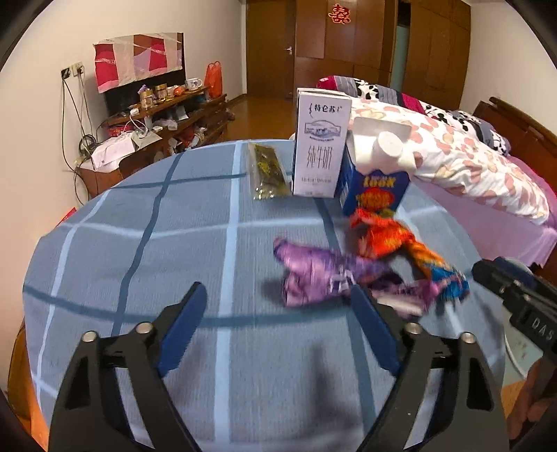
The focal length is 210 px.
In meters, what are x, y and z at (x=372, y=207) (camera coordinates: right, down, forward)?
(0.109, -0.024, 0.233)

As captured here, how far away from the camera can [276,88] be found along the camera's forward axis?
3.12 m

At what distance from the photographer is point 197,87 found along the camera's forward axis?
134.5cm

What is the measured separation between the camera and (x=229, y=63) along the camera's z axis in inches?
98.18

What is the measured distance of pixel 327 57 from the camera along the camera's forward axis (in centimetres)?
221.9

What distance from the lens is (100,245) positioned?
0.18 meters

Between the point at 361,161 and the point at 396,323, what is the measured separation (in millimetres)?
158

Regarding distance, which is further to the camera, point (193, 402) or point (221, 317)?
point (221, 317)

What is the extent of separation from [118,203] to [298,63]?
3.20 metres

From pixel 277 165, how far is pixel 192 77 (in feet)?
7.71

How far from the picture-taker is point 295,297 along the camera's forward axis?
0.521 feet

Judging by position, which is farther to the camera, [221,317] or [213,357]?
[221,317]

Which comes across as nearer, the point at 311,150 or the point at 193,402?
the point at 193,402

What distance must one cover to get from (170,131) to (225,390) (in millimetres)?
1418

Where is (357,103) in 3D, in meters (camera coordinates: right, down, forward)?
(0.437, -0.702, 0.997)

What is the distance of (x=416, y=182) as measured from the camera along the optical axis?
609mm

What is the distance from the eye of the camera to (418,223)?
8.94 inches
